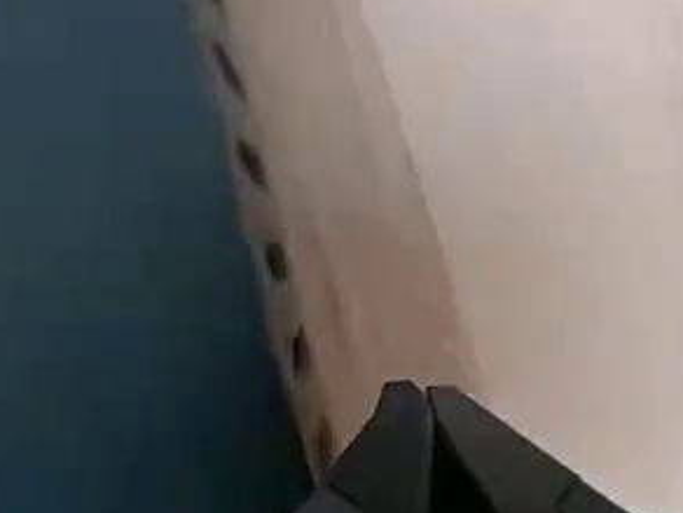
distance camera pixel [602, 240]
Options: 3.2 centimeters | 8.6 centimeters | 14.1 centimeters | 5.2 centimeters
14.1 centimeters
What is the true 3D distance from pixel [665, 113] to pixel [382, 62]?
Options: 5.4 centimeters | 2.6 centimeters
5.4 centimeters
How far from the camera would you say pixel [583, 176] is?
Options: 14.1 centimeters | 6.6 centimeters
14.1 centimeters
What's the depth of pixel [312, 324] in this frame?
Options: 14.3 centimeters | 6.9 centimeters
14.3 centimeters
